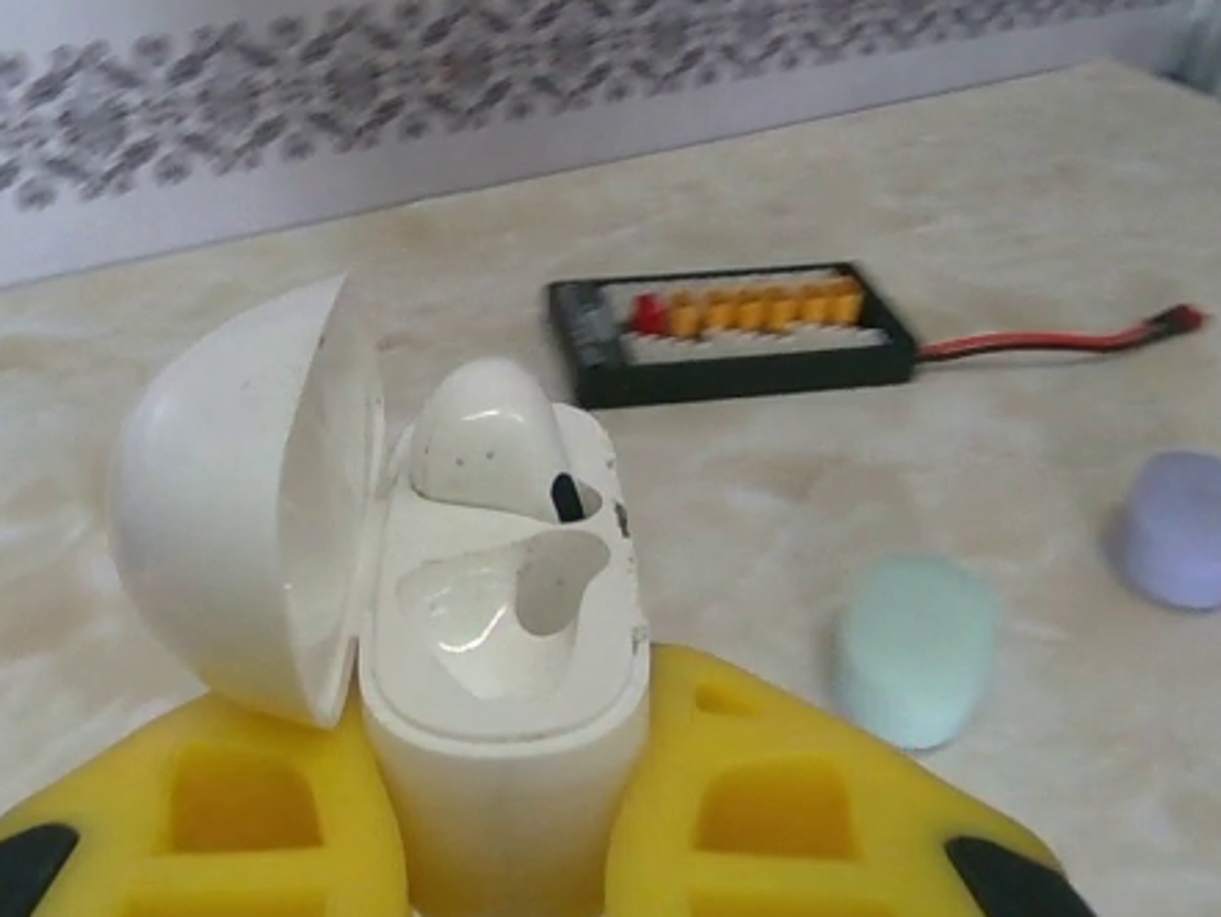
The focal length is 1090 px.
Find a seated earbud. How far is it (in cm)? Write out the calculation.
Pixel: (484, 440)
Edge pixels: (418, 421), (565, 445)
Apparent size = sqrt((565 - 418)^2 + (445 - 421)^2) = 149 px
True size ≈ 1.2 cm
Depth = focal length * true size / apparent size = 1090 * 1.2 / 149 = 8.8 cm
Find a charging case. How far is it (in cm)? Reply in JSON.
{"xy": [512, 683], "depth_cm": 7.4}
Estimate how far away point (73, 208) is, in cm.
48.7
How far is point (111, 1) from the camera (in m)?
0.451
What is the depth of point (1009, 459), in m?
0.406
